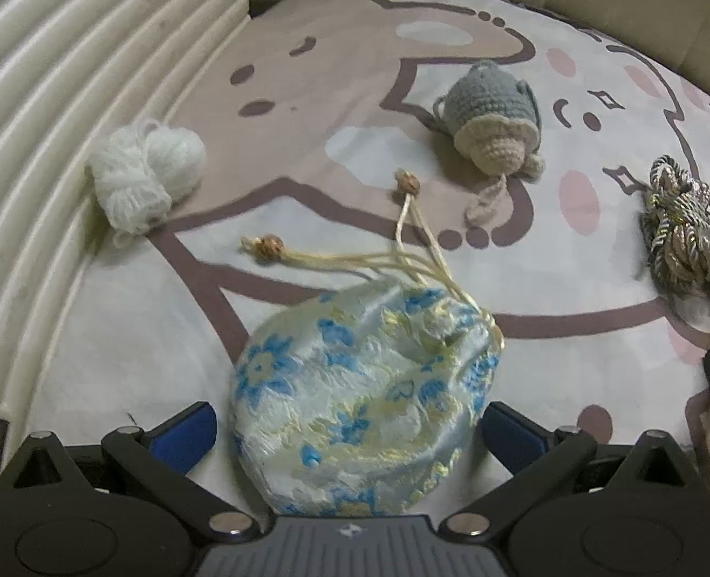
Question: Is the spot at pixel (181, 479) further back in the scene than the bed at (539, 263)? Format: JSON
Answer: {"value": false}

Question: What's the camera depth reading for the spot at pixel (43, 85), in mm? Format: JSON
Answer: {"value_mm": 133}

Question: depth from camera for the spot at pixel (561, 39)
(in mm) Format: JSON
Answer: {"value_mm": 297}

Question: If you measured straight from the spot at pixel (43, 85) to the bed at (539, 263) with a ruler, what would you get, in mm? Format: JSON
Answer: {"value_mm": 264}

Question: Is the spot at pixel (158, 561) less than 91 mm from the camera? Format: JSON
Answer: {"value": true}

